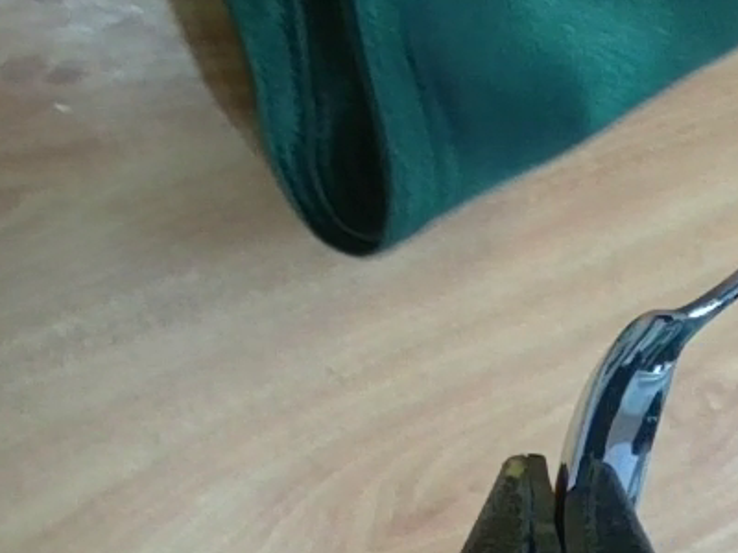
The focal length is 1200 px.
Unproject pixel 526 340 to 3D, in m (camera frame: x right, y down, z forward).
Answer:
(0.030, 0.012, 0.223)

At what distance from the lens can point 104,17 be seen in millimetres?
161

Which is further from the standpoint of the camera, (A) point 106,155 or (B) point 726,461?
(B) point 726,461

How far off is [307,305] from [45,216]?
0.144 ft

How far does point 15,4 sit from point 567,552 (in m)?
0.096

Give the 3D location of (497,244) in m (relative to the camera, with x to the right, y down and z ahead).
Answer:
(0.023, -0.006, 0.210)

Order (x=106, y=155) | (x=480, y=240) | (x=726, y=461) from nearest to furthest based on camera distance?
(x=106, y=155), (x=480, y=240), (x=726, y=461)

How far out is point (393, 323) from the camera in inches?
8.07

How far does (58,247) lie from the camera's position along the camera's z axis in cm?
17.0

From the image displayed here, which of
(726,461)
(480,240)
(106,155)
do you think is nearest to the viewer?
(106,155)

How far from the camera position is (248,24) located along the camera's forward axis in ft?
0.513

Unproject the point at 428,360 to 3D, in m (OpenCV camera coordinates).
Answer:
(0.011, 0.015, 0.212)

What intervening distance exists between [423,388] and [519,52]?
6.7cm

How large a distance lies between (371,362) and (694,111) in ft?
0.256

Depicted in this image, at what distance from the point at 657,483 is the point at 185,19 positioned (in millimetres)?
153

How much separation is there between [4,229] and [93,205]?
0.012 meters

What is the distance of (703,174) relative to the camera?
0.231 meters

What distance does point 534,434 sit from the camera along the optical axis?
0.235 metres

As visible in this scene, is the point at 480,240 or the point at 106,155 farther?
the point at 480,240

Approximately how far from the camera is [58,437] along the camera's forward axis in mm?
181

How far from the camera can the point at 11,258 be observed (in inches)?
6.60

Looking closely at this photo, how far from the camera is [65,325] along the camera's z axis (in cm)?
17.5
